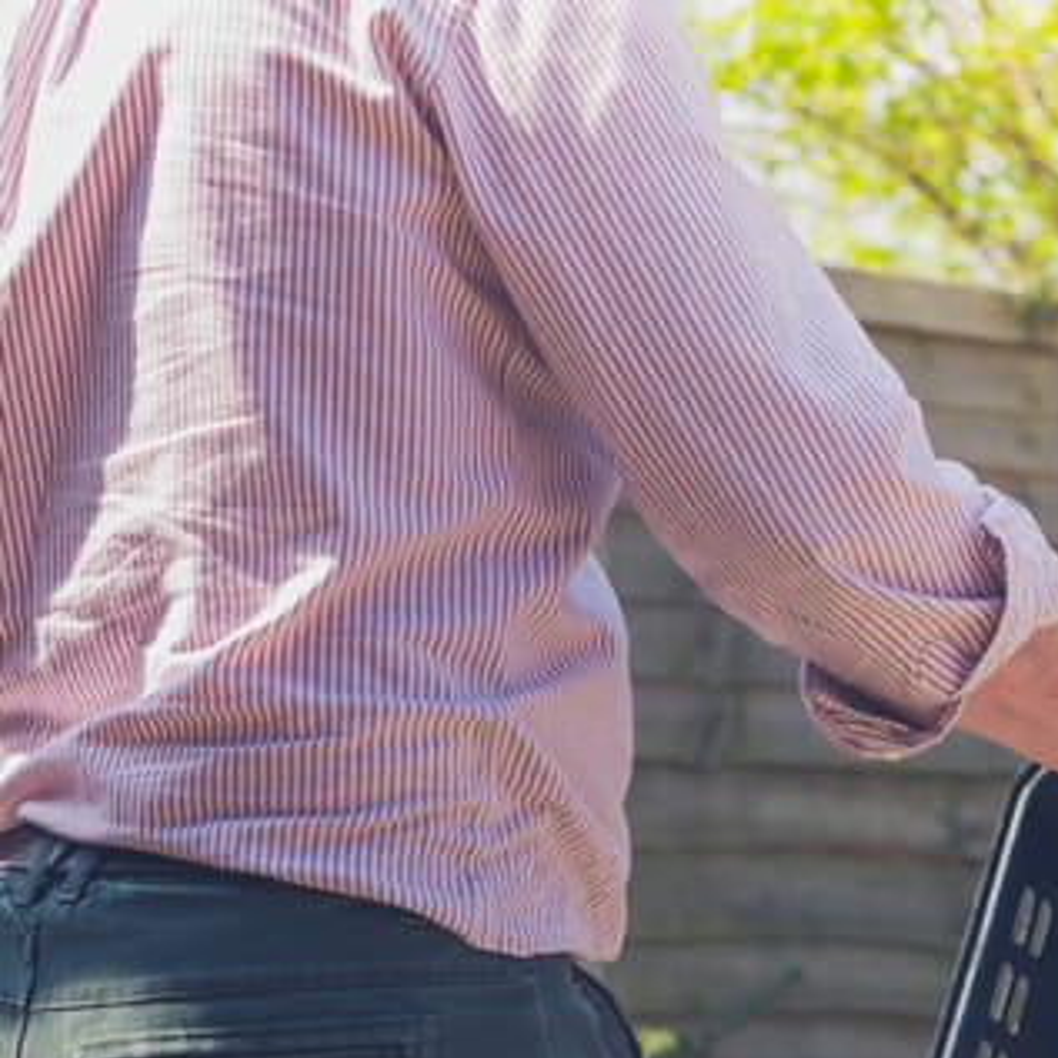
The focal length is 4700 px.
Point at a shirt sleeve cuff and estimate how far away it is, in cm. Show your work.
Pixel: (952, 645)
Endpoints: (842, 749), (1052, 549)
Apparent size = sqrt((1052 - 842)^2 + (749 - 549)^2) = 290 px
Real size ≈ 15.1 cm
Distance = focal length * real size / apparent size = 4700 * 15.1 / 290 = 244.7 cm
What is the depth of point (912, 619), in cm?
241.9
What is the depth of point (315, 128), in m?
2.369
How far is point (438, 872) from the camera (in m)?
2.348
